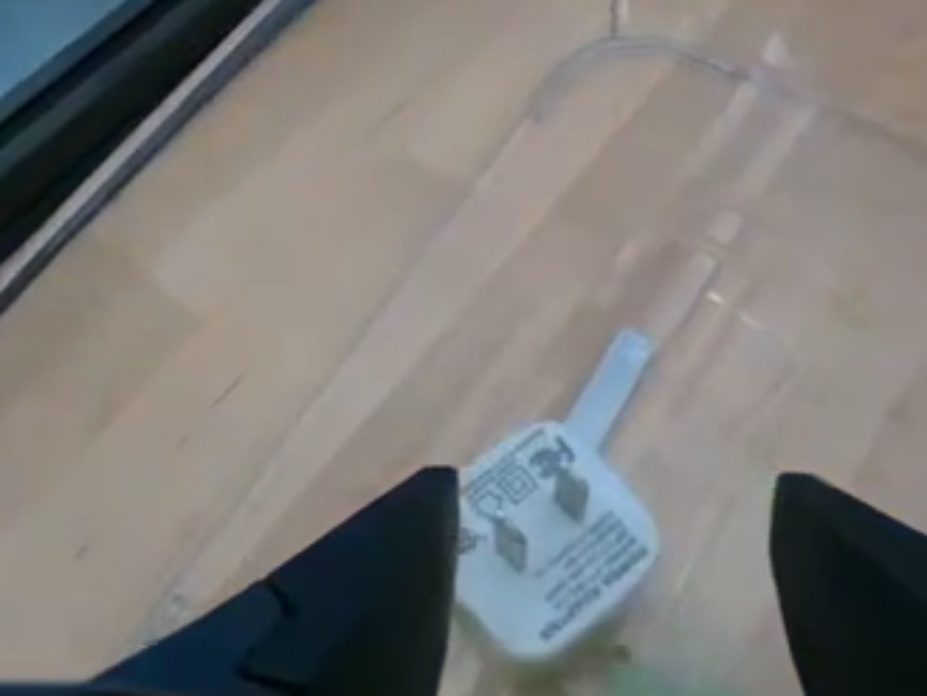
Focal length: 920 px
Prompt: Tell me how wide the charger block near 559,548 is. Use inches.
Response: About 1.3 inches.

